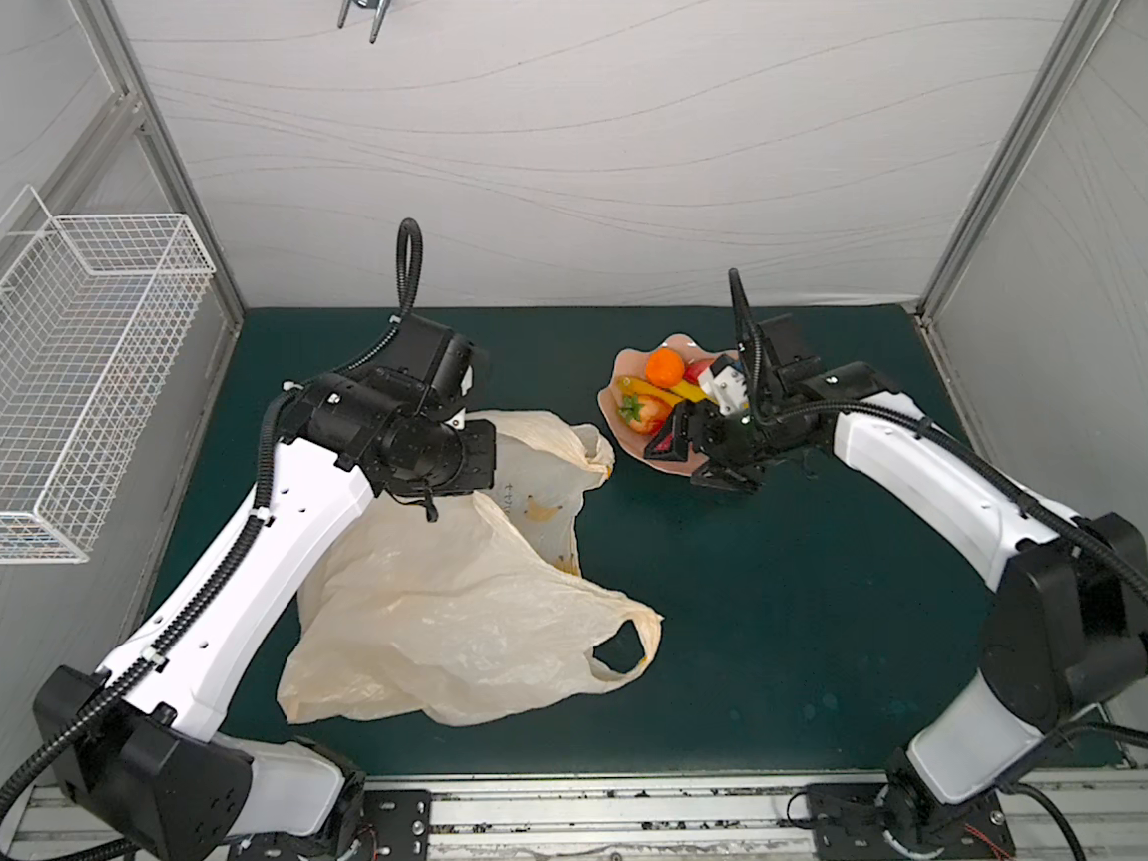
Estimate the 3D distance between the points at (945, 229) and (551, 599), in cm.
89.4
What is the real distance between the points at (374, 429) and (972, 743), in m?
0.53
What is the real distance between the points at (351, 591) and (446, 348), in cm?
36.1
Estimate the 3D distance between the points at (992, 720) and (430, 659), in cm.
49.3
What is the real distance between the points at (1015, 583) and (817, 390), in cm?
21.7
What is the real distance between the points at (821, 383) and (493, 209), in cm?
63.2
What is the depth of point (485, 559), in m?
0.74
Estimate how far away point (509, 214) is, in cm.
112.3
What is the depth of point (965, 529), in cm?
52.2
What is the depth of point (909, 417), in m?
0.58
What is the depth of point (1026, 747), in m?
0.55
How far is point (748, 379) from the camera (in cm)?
73.4
